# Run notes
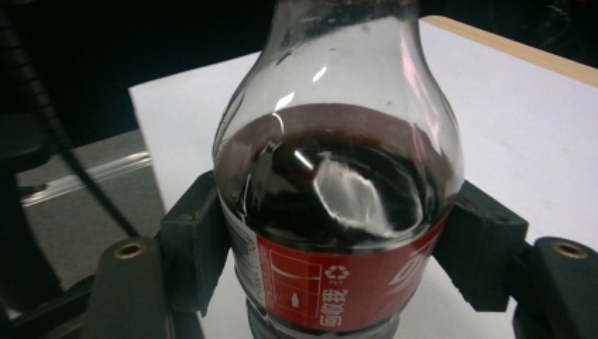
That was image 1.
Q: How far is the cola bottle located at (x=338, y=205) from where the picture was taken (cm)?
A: 5.9
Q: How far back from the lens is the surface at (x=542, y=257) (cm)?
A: 6.0
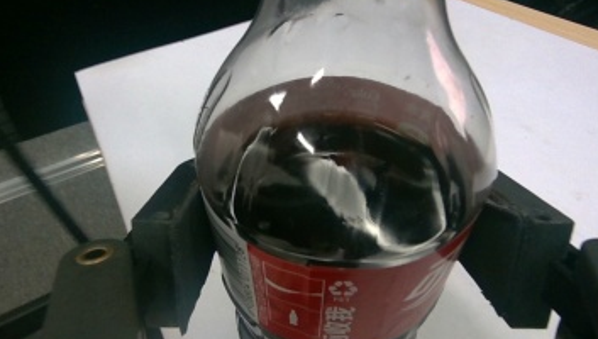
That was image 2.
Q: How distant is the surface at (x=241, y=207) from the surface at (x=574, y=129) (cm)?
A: 33.8
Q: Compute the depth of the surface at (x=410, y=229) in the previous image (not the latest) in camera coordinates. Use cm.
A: 6.2
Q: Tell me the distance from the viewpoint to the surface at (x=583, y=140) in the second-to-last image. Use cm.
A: 29.7
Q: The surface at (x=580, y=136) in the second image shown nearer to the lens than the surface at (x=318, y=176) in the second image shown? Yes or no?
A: no
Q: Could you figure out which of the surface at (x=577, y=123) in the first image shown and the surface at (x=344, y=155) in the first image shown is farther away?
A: surface at (x=577, y=123) in the first image shown
